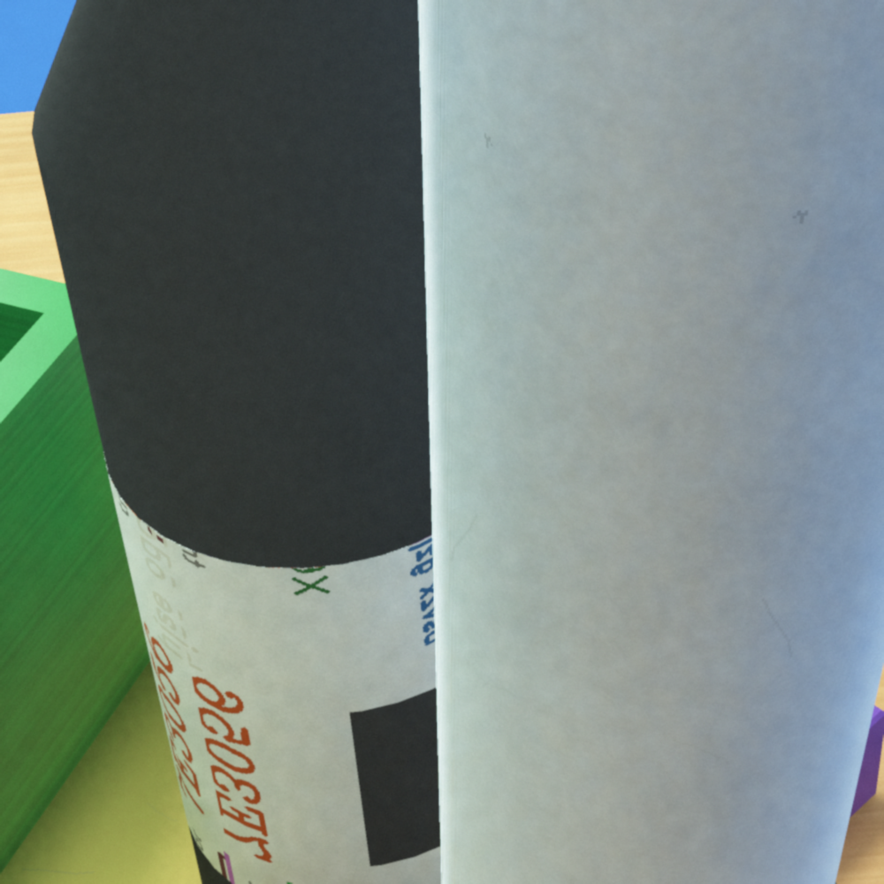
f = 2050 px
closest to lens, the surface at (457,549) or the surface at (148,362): The surface at (457,549).
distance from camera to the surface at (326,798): 44.1 cm.
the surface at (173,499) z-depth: 39.2 cm.
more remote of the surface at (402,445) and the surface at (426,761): The surface at (426,761).
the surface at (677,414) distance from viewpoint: 19.6 cm.
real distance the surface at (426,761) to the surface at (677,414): 25.5 cm.
